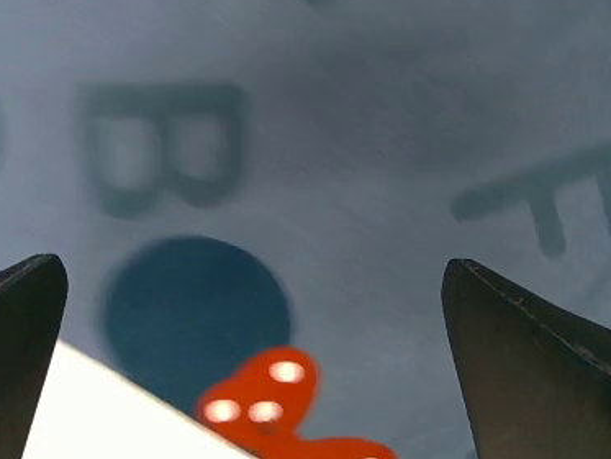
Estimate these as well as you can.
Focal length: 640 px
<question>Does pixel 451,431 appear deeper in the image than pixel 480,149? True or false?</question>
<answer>true</answer>
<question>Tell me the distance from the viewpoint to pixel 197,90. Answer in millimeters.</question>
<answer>~198 millimetres</answer>
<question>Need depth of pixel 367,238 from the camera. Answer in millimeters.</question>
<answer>~219 millimetres</answer>
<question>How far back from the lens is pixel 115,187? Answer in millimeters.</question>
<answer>~211 millimetres</answer>
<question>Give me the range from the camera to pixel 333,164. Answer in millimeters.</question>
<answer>~208 millimetres</answer>
